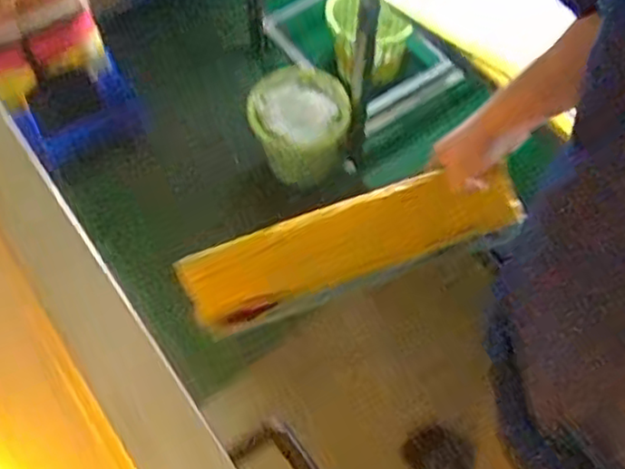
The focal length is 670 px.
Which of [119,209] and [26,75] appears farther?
[119,209]

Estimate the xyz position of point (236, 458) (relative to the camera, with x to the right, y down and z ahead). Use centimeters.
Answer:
(-7.2, 21.2, 63.9)

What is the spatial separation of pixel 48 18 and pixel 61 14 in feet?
0.10

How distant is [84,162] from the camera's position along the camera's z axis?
1.84 metres

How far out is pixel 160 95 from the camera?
192.9 cm

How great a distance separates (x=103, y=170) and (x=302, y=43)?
74.7 cm

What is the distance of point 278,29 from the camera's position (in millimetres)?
2066

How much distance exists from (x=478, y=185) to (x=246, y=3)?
140.7 centimetres

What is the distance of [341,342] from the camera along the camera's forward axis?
2.712ft

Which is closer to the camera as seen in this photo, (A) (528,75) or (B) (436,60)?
(A) (528,75)

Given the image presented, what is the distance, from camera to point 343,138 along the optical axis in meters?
1.85

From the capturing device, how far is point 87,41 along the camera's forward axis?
1640 mm

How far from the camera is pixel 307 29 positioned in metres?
2.14

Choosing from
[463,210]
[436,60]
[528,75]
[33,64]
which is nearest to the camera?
[528,75]

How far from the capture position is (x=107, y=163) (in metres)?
1.90

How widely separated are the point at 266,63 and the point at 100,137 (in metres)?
0.57

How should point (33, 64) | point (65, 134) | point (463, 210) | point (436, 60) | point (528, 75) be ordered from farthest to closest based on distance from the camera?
1. point (436, 60)
2. point (65, 134)
3. point (33, 64)
4. point (463, 210)
5. point (528, 75)

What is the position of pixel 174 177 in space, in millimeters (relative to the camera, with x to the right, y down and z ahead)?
(-423, -176, 2063)

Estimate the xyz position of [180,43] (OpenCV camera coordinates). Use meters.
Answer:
(-0.376, -0.543, 1.901)

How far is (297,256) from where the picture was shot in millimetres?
786

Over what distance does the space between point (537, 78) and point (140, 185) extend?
5.030 feet

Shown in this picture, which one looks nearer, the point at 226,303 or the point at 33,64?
the point at 226,303

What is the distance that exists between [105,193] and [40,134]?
28.8cm
